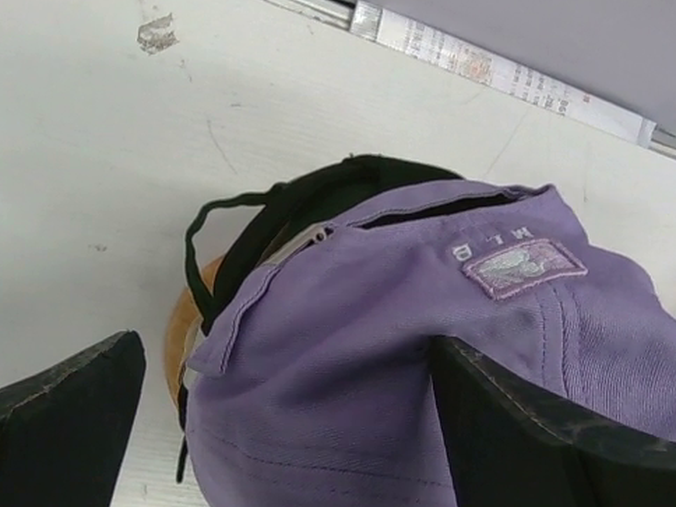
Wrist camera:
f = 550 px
Please report how much more distance separates the camera from the spot at [545, 30] than from the spot at [372, 312]. (in mm) Format: JSON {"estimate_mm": 303}
Please report how much more distance separates the camera from the spot at [645, 87] than from the spot at [154, 289]. (in mm) Format: JSON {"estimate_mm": 147}
The spot at [651, 317] vs the spot at [49, 23], which is nearer the lens? Format: JSON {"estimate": "spot at [651, 317]"}
What distance separates the spot at [673, 428] from the camera, in mm? Format: JSON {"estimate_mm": 149}
